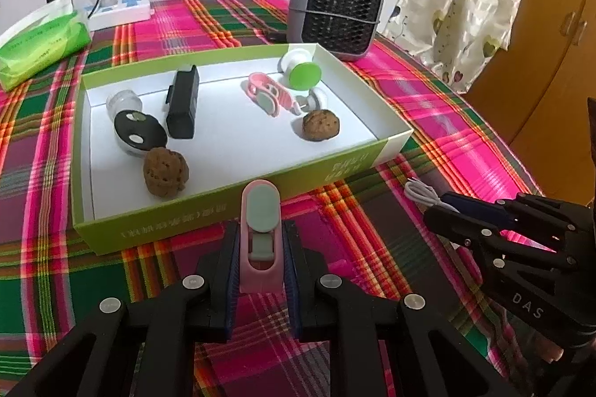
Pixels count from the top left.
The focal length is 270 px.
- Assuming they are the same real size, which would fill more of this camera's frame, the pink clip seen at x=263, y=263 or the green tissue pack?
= the pink clip
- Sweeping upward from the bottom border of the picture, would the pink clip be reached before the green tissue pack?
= yes
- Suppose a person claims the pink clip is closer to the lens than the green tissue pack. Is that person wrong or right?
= right
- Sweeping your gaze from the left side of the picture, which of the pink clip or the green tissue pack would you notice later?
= the pink clip
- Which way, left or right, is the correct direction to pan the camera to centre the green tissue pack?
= left
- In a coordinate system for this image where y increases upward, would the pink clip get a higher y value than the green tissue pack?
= no
